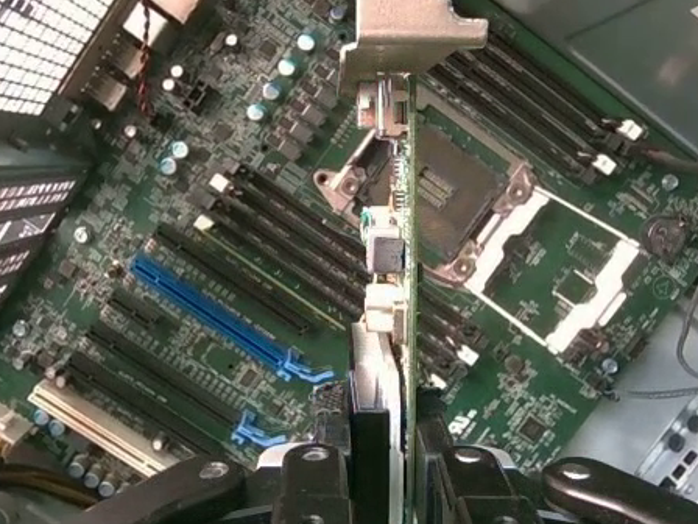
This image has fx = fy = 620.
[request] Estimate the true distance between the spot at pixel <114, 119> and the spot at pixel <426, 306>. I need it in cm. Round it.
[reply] 18 cm
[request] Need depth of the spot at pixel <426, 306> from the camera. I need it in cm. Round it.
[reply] 32 cm
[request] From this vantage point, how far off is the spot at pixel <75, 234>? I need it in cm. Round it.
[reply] 31 cm
